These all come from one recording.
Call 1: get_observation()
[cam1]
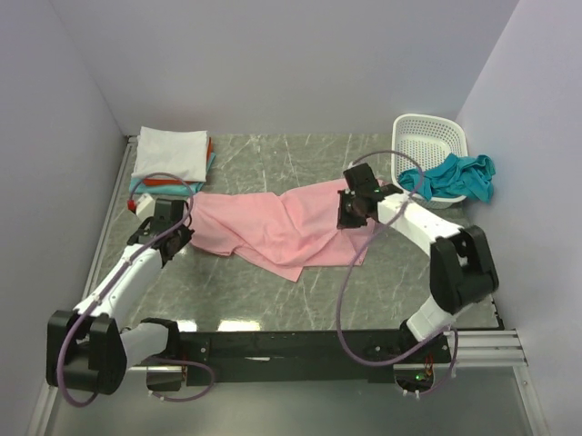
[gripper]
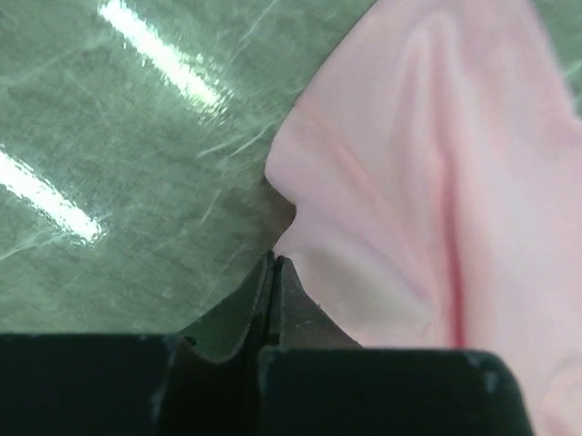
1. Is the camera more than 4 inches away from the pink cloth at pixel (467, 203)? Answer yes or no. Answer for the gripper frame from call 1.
yes
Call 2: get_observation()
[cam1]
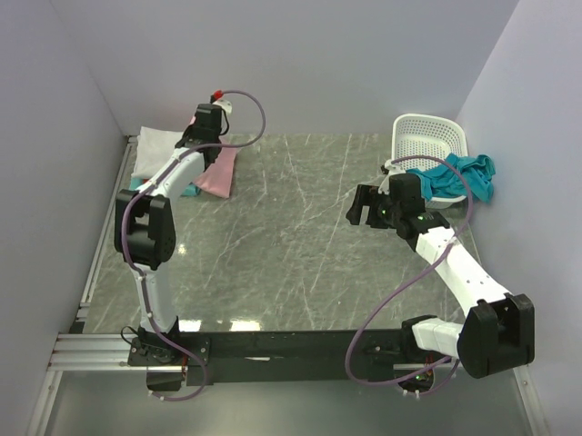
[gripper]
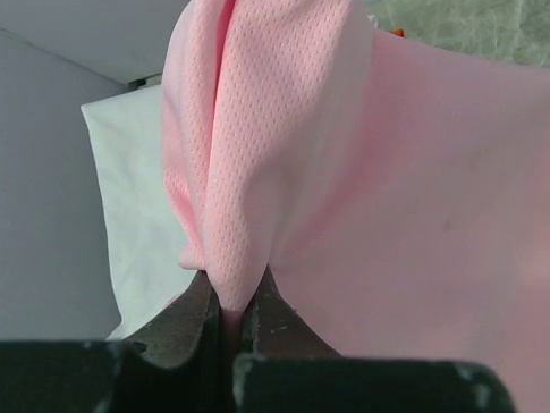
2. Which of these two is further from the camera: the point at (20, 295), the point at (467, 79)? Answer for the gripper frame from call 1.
the point at (467, 79)
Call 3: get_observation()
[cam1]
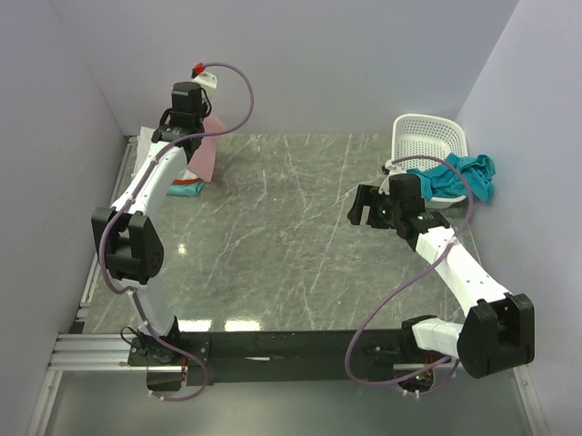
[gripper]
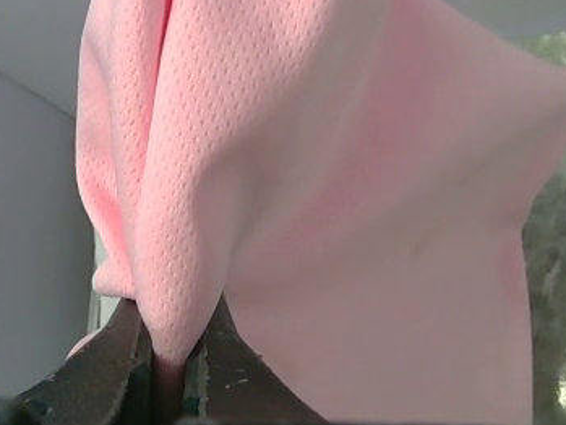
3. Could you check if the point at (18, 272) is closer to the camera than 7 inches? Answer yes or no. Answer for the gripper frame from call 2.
no
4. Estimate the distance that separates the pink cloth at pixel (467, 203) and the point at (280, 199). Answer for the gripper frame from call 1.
4.3 inches
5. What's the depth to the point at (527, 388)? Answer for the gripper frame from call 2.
8.7 inches
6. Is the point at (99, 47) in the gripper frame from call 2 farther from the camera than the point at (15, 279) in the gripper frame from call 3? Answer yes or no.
no
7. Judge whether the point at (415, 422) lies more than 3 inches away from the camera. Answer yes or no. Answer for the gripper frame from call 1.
no
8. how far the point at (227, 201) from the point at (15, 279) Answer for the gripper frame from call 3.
17.0 inches
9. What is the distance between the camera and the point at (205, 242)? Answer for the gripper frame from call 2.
4.2 inches
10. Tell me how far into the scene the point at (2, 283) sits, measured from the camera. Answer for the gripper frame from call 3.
18.6 inches
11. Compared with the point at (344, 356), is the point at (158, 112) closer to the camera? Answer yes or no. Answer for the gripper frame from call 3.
yes
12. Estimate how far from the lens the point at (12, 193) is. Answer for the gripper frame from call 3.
19.4 inches
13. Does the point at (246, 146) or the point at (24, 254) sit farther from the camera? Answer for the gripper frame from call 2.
the point at (24, 254)
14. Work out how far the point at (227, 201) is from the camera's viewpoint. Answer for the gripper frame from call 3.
4.3 inches
